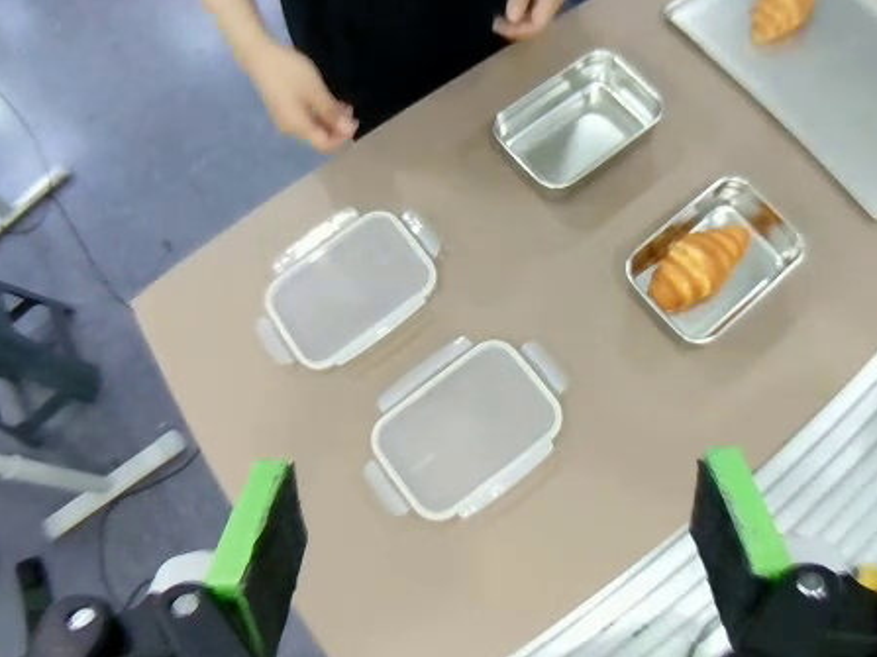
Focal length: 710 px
Query: Out of the tray @ [856, 87] and the container @ [593, 108], which is the smaller object in actual size?
Result: the container
Query: Which side of the image would the tray @ [856, 87] move toward on its way to the croissant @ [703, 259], the left or the right?
Result: left
Query: To put the container @ [593, 108] at the croissant, which way in the frame must it move? Answer with up or down.
Result: down
Query: Someone wants to drag the tray @ [856, 87] to the container @ [593, 108]. Do they drag it right or left in the picture?
Result: left
Query: The croissant doesn't move. Which direction in the frame, up or down, does the tray @ [856, 87] have to travel to reach it?
Result: down
Query: Would the croissant be narrow enough to fit between fingers spread 0.03 m apart?
Result: no
